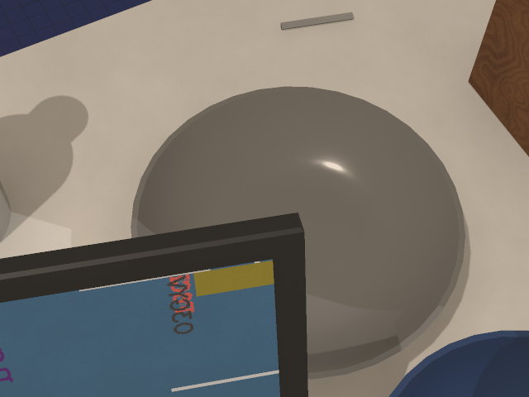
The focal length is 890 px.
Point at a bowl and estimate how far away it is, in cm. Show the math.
Pixel: (342, 200)
Edge pixels: (191, 118), (438, 315)
Size in pixels = sqrt((438 - 191)**2 + (315 - 118)**2) = 316 px
True size ~ 16.5 cm
Depth = focal length * true size / size in pixels = 890 * 16.5 / 316 = 46.5 cm
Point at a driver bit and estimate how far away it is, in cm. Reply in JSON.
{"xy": [316, 21], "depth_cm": 55.5}
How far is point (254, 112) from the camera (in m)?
0.492
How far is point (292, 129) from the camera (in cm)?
49.7
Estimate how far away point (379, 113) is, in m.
0.484
